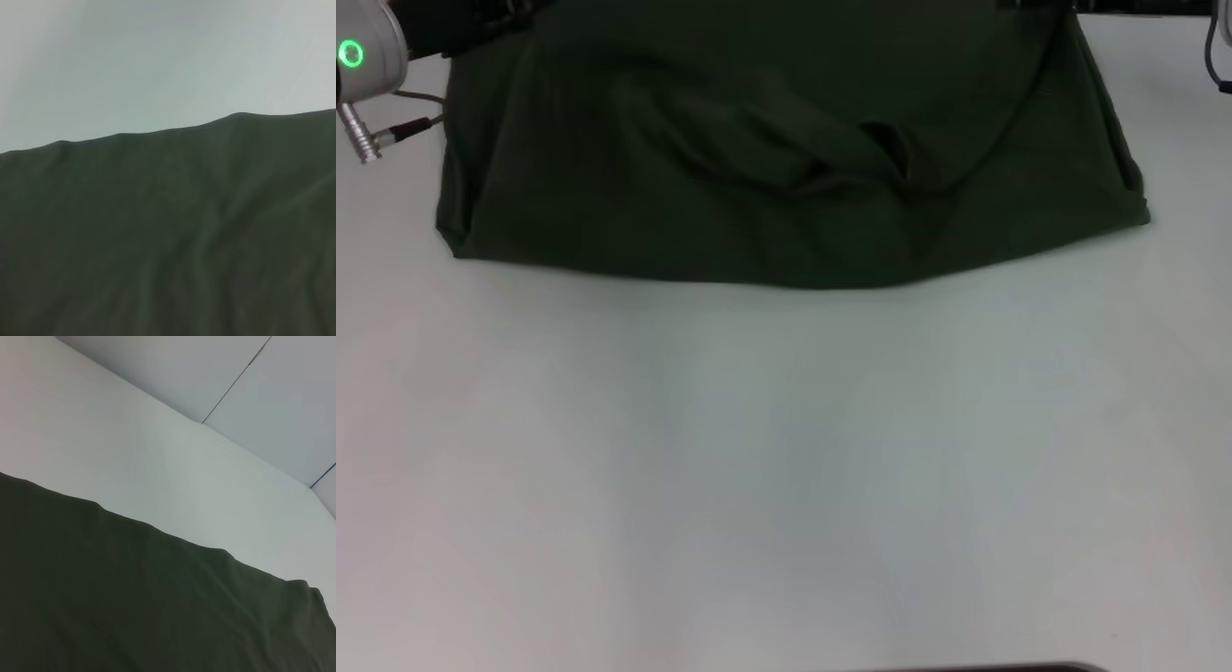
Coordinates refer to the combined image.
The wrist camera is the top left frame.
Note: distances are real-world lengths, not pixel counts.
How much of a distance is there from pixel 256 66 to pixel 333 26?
8.0 centimetres

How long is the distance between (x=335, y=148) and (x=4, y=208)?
0.29 metres

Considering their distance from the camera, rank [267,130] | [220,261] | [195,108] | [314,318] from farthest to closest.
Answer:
[195,108]
[267,130]
[220,261]
[314,318]

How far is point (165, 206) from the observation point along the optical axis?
448 millimetres

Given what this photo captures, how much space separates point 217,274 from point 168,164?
5.24 inches

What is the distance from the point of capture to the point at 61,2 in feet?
3.05

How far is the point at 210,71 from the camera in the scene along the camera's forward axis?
1.912 ft

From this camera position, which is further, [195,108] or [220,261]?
[195,108]

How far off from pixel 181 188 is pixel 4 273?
0.507 ft

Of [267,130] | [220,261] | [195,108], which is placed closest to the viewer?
[220,261]

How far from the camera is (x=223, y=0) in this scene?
27.37 inches

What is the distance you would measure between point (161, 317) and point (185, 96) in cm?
25.4

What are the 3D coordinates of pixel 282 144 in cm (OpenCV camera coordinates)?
(8.6, -1.7, 44.8)

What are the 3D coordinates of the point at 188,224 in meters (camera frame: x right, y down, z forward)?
(0.015, 0.040, 0.424)

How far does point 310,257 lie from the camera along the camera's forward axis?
36.1cm

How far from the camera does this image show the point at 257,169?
43.8 centimetres

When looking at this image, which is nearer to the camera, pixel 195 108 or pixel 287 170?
pixel 287 170

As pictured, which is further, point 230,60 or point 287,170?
point 230,60

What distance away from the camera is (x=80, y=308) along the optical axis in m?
0.40

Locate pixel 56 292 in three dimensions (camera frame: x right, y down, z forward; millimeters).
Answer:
(-80, 89, 425)

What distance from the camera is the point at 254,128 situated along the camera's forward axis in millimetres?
477

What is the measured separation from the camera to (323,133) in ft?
1.44

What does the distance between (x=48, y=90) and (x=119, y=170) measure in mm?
236
